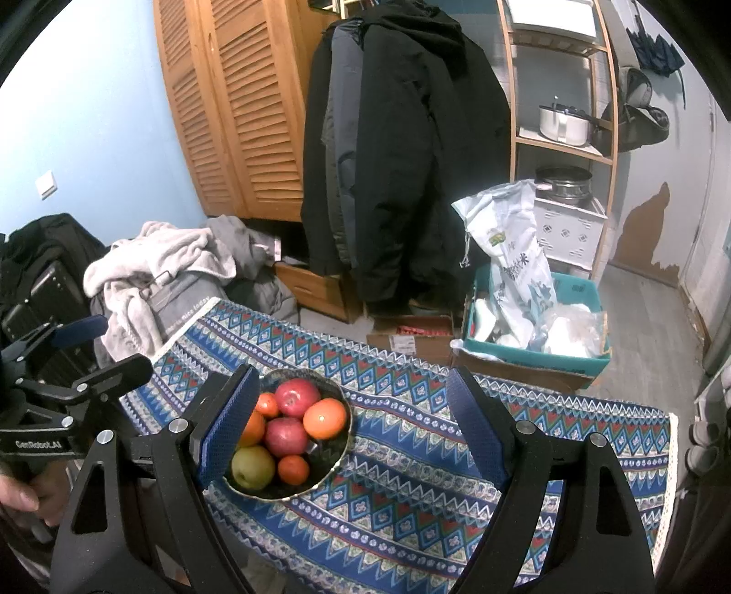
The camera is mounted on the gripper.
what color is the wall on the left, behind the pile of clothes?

light blue

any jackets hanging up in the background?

yes, dark ones

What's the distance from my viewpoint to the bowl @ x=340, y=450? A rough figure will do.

I'd estimate 358 mm.

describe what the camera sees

A gripper is over a table with a blue patterned cloth and a bowl of fruit, in a cluttered room with hanging coats, a wooden louvered cabinet and a shelf holding pots.

